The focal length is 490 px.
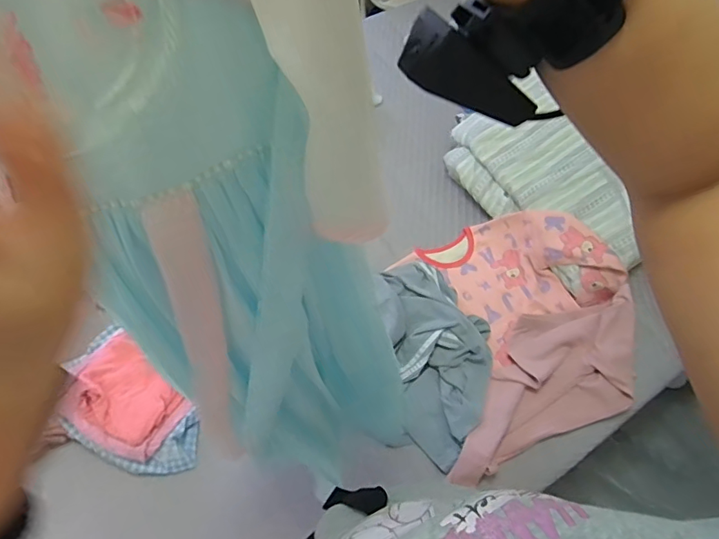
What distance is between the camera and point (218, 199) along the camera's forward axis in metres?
0.27

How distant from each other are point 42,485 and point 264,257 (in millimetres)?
822

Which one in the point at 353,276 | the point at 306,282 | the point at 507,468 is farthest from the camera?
the point at 507,468

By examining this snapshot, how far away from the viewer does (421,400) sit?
0.97m

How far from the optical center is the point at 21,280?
13.8 centimetres

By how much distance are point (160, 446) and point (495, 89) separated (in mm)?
895

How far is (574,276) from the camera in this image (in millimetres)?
1078

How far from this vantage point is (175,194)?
265 mm

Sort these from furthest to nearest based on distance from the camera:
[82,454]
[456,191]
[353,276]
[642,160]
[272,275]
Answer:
[456,191]
[82,454]
[353,276]
[272,275]
[642,160]

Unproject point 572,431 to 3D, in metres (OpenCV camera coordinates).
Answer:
(0.428, 0.325, 0.951)

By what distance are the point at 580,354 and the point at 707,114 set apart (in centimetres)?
90.3

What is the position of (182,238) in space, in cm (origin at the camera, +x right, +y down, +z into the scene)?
(-10.0, -1.8, 28.9)

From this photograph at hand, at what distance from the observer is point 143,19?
195mm

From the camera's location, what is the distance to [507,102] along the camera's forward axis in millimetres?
238

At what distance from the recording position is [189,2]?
197mm

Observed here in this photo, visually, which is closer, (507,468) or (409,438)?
(409,438)

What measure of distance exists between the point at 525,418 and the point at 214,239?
84.4cm

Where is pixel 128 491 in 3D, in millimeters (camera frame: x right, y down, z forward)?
(-405, 392, 903)

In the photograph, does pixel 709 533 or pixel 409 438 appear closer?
pixel 709 533

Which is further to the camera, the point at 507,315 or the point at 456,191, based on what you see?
the point at 456,191

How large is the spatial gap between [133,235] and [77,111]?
7.9cm

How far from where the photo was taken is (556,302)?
1.10 metres

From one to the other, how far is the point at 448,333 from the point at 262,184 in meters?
0.80
